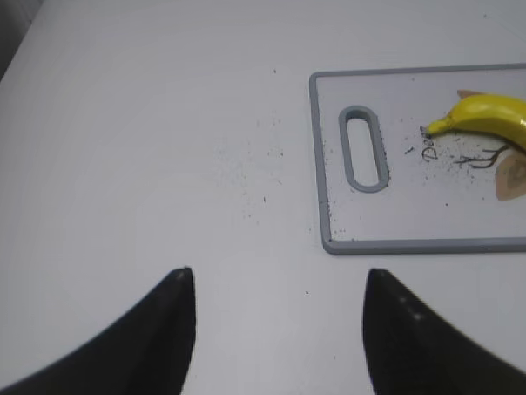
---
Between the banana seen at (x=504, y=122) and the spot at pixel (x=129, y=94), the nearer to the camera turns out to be the banana seen at (x=504, y=122).
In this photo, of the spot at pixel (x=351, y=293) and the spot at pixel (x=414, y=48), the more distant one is the spot at pixel (x=414, y=48).
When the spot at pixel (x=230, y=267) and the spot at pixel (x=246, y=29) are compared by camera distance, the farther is the spot at pixel (x=246, y=29).
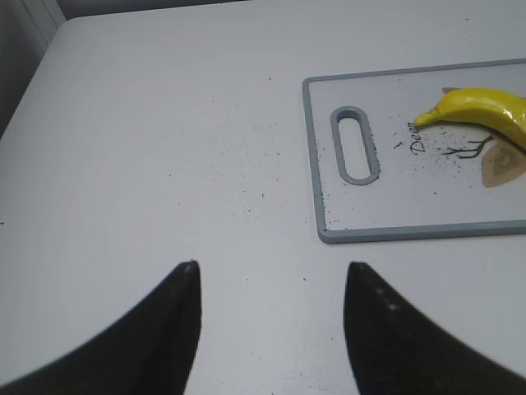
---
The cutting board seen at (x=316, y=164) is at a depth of 41.8 cm.
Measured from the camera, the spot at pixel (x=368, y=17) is 57.5 cm away.
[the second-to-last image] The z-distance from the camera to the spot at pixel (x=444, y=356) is 7.6 cm.
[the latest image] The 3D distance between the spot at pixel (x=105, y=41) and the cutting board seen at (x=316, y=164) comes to 39.3 cm.
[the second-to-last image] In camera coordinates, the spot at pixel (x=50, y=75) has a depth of 52.4 cm.
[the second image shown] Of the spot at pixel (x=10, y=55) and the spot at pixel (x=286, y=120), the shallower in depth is the spot at pixel (x=286, y=120).
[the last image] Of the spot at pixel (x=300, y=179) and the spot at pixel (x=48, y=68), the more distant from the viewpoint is the spot at pixel (x=48, y=68).
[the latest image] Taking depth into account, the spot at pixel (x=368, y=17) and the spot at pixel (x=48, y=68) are 45.9 cm apart.
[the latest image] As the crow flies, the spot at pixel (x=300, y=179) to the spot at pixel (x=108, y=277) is 20.5 cm.
